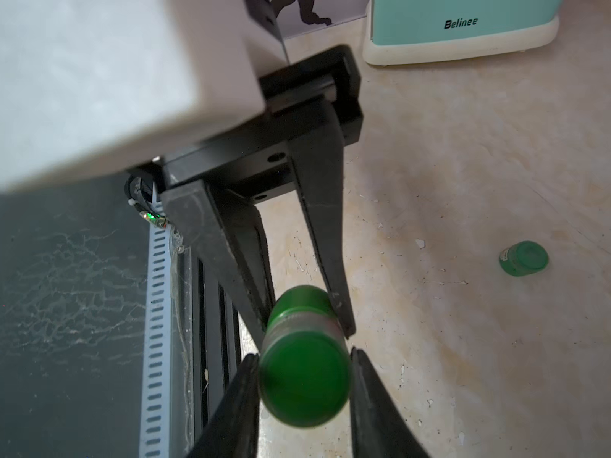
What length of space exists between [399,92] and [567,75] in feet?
0.829

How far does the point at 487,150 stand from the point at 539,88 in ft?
0.457

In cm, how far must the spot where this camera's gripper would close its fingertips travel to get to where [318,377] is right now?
1.0

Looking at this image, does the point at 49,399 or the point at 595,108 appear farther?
the point at 595,108

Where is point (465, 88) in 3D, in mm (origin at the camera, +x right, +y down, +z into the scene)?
(262, -216, 420)

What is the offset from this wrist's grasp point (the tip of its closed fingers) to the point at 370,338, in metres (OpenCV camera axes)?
(0.081, 0.077, 0.225)

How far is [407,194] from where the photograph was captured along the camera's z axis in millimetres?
375

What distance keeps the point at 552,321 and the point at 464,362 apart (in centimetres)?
11.0

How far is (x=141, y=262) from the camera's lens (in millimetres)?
394

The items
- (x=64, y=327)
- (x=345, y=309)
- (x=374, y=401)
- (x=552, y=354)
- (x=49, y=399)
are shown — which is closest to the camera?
(x=374, y=401)

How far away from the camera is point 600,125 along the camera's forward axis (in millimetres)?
370

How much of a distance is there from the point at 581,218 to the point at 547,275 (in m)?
0.090

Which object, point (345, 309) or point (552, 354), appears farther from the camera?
point (552, 354)

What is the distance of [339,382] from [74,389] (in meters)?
0.441

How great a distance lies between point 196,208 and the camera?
98 millimetres

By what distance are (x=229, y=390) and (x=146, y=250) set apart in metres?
0.397

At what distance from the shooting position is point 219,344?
0.343 m

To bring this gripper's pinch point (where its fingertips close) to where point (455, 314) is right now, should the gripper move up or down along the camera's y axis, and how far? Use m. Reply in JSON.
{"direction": "down", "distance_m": 0.048}

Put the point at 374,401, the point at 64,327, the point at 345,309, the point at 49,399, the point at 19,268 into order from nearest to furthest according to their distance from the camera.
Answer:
the point at 374,401 → the point at 345,309 → the point at 49,399 → the point at 64,327 → the point at 19,268

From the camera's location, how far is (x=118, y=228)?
16.51 inches

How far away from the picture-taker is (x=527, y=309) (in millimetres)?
310

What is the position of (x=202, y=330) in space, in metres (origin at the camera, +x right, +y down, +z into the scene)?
(-0.143, 0.130, 0.356)

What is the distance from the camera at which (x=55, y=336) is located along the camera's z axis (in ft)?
1.226

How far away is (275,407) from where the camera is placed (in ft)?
0.295

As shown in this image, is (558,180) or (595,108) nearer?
(558,180)

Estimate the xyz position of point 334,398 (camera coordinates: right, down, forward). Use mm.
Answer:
(10, 54, 89)

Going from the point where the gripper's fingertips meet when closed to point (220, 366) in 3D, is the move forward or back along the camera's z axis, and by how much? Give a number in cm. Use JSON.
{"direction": "forward", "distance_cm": 23.7}
